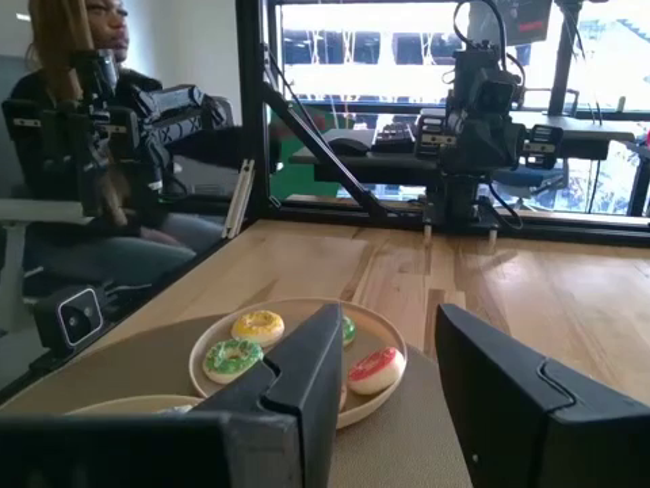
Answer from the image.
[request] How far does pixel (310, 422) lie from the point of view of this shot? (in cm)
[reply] 6.7 centimetres
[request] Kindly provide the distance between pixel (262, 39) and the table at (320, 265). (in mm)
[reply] 387 millimetres
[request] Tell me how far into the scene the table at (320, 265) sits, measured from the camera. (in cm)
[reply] 62.3 centimetres
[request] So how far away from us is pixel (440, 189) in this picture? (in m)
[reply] 0.771 metres
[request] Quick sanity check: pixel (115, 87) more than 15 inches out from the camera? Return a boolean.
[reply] true
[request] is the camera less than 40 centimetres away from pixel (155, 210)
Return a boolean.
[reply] false
